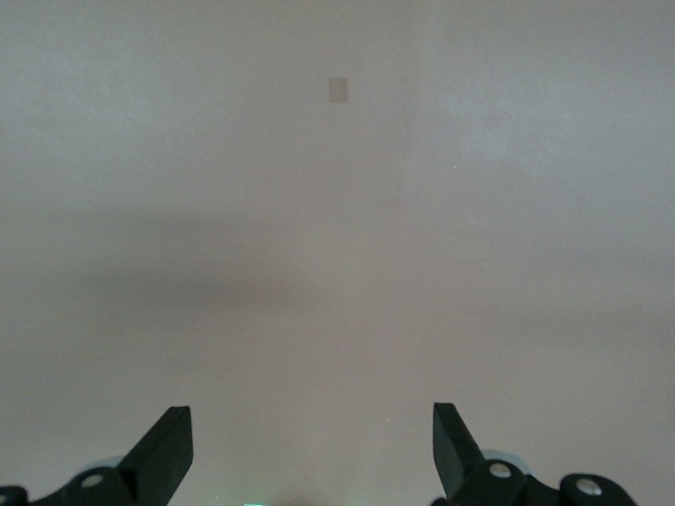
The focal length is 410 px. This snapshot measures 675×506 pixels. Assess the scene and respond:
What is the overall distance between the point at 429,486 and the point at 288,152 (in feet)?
1.825

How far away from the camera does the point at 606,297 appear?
56.8 centimetres

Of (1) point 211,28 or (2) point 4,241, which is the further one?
(2) point 4,241

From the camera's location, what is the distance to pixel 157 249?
56.3 cm

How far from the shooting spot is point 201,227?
0.555 m

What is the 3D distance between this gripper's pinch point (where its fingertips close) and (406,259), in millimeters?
412

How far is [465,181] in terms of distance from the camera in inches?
21.02

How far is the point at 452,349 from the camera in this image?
1.936 ft

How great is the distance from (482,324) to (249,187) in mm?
375

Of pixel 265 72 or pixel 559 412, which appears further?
pixel 559 412

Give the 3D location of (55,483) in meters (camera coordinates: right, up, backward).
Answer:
(-0.462, -0.366, -0.657)

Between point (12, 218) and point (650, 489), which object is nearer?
point (12, 218)

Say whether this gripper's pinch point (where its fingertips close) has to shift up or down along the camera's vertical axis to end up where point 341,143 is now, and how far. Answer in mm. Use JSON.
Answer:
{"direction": "up", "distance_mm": 208}

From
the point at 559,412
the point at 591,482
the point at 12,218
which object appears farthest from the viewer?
the point at 559,412

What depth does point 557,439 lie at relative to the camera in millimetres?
622

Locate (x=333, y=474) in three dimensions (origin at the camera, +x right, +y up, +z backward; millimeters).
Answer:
(-11, -345, -645)

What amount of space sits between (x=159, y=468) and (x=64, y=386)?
625mm

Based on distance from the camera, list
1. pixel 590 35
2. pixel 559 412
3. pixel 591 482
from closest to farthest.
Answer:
pixel 591 482, pixel 590 35, pixel 559 412

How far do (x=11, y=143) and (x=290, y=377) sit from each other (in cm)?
49.1

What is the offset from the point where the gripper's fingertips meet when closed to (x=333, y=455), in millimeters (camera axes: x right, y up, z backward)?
(-1, -248, -472)

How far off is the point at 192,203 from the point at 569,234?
50.9 cm

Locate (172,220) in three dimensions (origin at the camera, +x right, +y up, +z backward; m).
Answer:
(-0.228, 0.050, -0.553)

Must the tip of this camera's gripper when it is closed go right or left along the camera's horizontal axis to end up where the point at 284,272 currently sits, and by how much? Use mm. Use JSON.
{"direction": "left", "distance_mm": 68}

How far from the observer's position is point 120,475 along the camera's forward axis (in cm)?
11.0

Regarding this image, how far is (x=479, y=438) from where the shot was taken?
2.048ft

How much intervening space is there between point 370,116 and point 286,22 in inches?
5.94

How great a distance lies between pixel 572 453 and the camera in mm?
628
